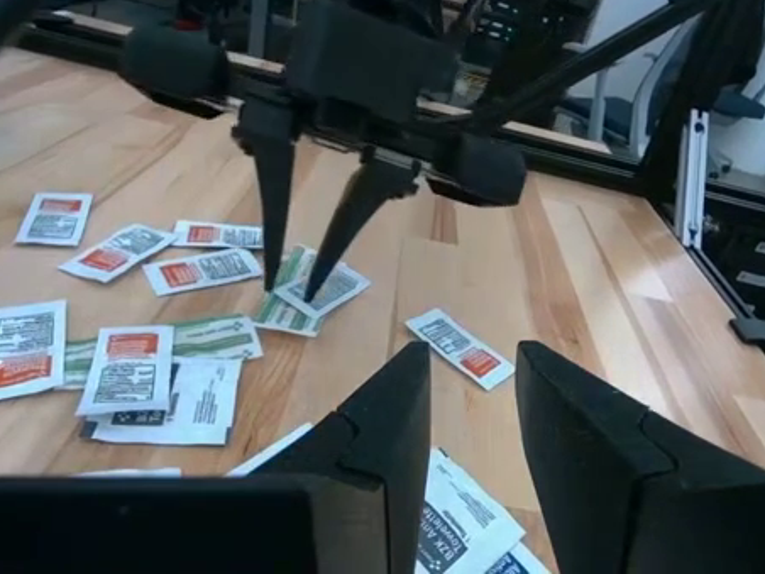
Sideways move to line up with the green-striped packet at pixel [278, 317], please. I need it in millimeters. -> 93 mm to the left
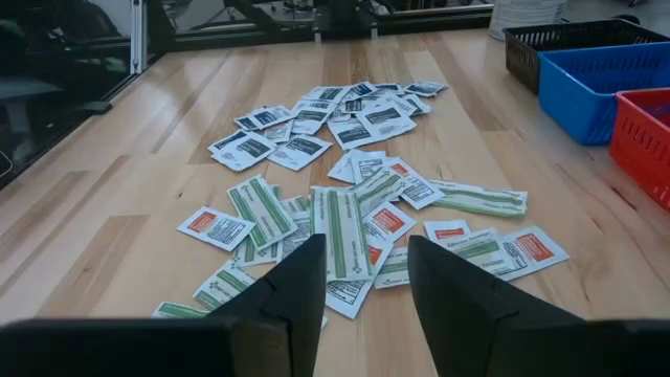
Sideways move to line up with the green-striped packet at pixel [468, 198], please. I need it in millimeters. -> 99 mm to the right
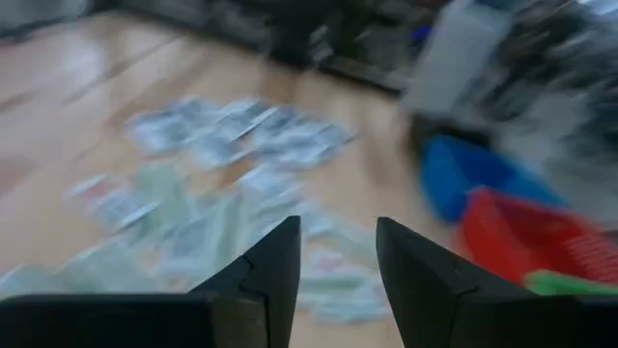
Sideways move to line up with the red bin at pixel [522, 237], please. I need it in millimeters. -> 242 mm to the right
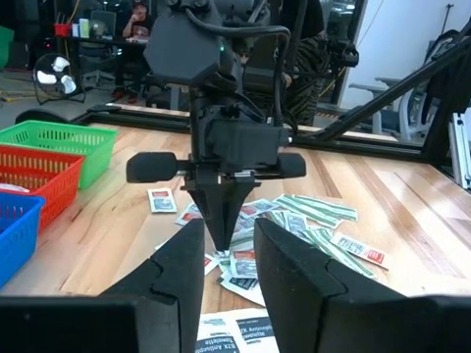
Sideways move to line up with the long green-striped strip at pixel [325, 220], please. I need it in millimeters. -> 149 mm to the right
